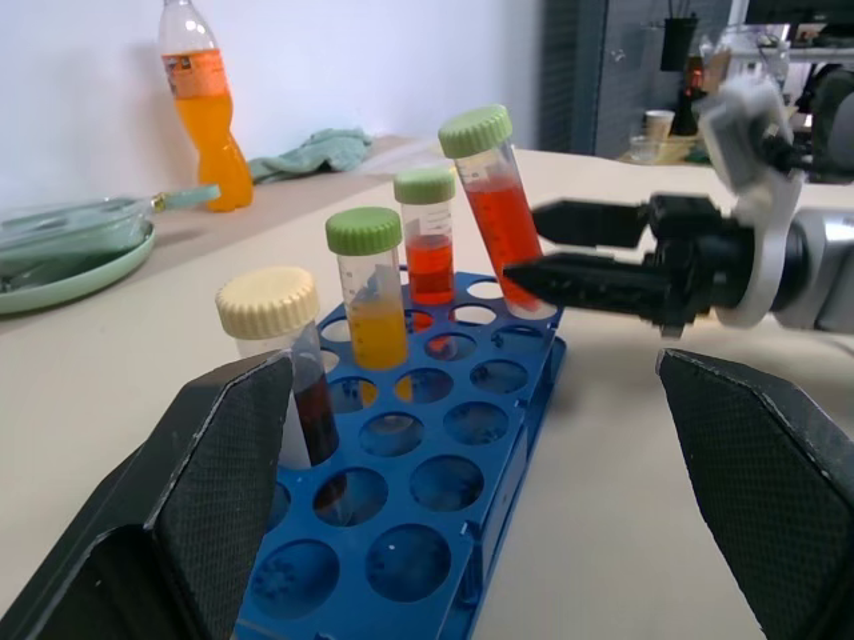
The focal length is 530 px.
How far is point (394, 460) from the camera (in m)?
0.20
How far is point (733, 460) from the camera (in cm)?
7.7
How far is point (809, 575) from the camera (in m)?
0.06
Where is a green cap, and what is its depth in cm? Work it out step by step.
Location: (363, 230)
Edges: (326, 231), (400, 231)
Size in the image = 400 - 326 = 74 px
Actual size ≈ 3.3 cm
Distance = focal length × actual size / size in the image = 530 × 3.3 / 74 = 23.6 cm
